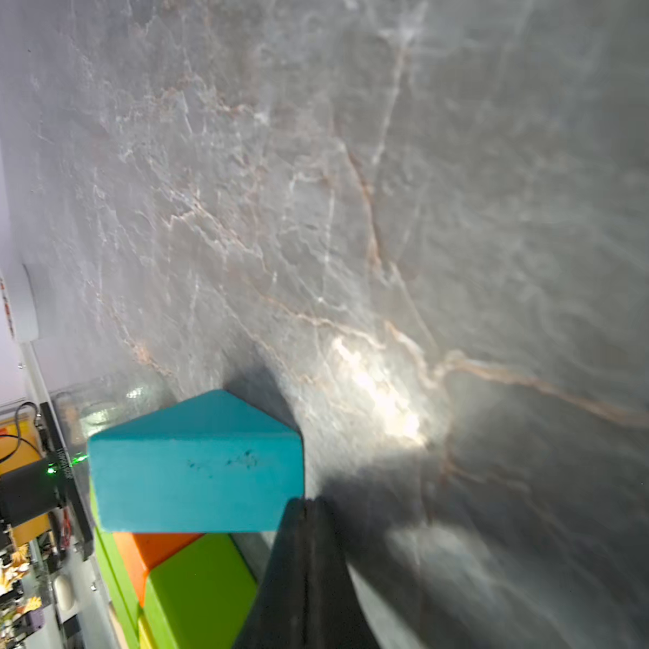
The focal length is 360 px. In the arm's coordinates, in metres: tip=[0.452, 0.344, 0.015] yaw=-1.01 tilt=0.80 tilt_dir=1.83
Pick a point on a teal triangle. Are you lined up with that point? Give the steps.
Teal triangle: at (196, 478)
Spot straight below the gripper: (316, 512)
Offset right in the image: about -0.020 m
Offset up in the image: about 0.011 m
Image right, in the arm's axes = (cos(yaw), sin(yaw)) = (cos(-1.01), sin(-1.01)) = (0.532, -0.847)
Image up, in the arm's axes = (-sin(yaw), cos(yaw)) = (0.847, 0.532)
Move = offset right * image right + offset up * image up = -0.020 * (0.532, -0.847) + 0.011 * (0.847, 0.532) = (-0.001, 0.023) m
Goal = tip + move = (0.452, 0.344) + (-0.001, 0.023) = (0.451, 0.367) m
Length of the move = sqrt((-0.001)^2 + 0.023^2) = 0.023 m
Lined up (within 0.02 m)? 0.023 >= 0.02, so no
